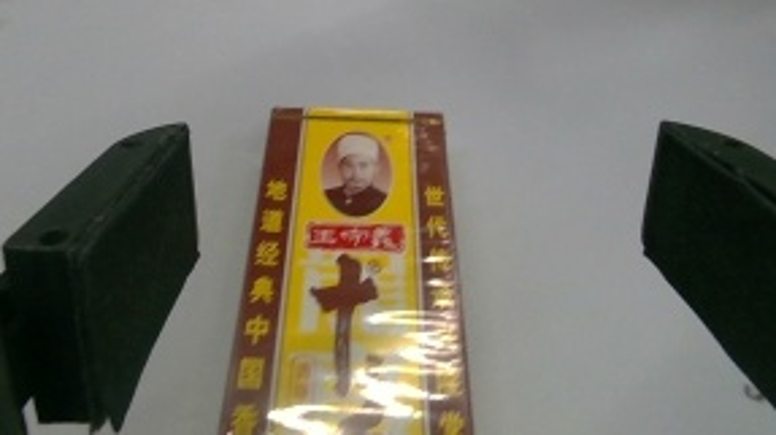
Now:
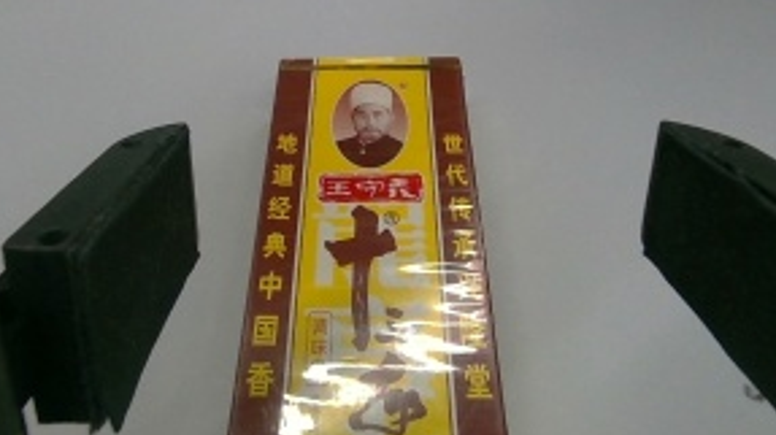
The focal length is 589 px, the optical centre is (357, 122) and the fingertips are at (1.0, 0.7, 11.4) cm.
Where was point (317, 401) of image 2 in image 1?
out of view
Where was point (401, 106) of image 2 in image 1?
[386, 158]
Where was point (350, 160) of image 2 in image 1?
[336, 209]
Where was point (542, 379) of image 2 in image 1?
[513, 427]
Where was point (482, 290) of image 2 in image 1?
[458, 339]
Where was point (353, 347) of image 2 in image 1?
[335, 392]
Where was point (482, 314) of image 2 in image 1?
[458, 363]
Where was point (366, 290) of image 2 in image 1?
[348, 336]
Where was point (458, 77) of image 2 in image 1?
[440, 131]
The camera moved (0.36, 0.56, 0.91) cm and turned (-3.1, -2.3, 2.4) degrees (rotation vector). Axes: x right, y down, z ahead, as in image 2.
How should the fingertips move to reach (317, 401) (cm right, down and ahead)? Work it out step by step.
Same point in image 1: out of view, so can't triangulate
Depth by eye ≈ 12.5 cm
Right of the camera = (x - centre x) * depth / focal length = (317 - 357) * 12.5 / 589 = -0.8 cm
Down from the camera = (y - centre y) * depth / focal length = (401 - 122) * 12.5 / 589 = 5.9 cm
From the fingertips = (right, down, depth) - fingertips = (-0.8, 5.9, 12.5) - (1.0, 0.7, 11.4) = (-1.8, 5.2, 1.1) cm
Is that point where the fingertips would close? no
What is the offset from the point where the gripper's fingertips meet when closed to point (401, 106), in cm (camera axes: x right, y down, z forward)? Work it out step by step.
Same point in image 1: (386, 158)
Lens distortion: small
Without the rotation = (386, 158) rotated by (3.1, 2.3, -2.4) degrees = (411, 124)
Parallax in y = 124 - 106 = 18 px
Pixels from centre = 124 - 122 = 2 px
Depth = (focal length * move down - pixels from centre * move ahead) / parallax = (589 * 0.56 - 2 * 0.91) / 18 = (329.84 - 1.82) / 18 = 328.02 / 18 = 18.2 cm
Right of the camera = (x - centre x) * depth / focal length = (401 - 357) * 18.2 / 589 = 1.4 cm
Down from the camera = (y - centre y) * depth / focal length = (106 - 122) * 18.2 / 589 = -0.5 cm
From the fingertips = (right, down, depth) - fingertips = (1.4, -0.5, 18.2) - (1.0, 0.7, 11.4) = (0.4, -1.2, 6.8) cm
Is that point where the fingertips would close? no
